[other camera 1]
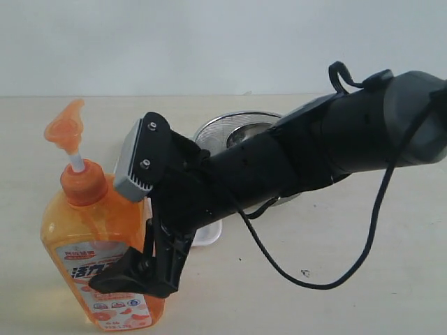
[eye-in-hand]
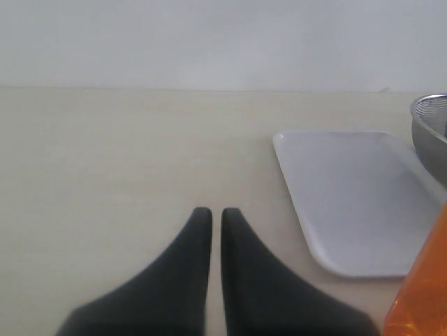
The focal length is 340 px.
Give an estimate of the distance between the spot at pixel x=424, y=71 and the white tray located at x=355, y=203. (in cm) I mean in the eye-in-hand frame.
42.3 cm
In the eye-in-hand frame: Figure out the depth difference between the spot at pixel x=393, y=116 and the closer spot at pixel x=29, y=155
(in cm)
14.6 cm
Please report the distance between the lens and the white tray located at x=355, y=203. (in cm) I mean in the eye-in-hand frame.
42.6 cm
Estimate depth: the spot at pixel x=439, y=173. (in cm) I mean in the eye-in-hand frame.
41.5 cm
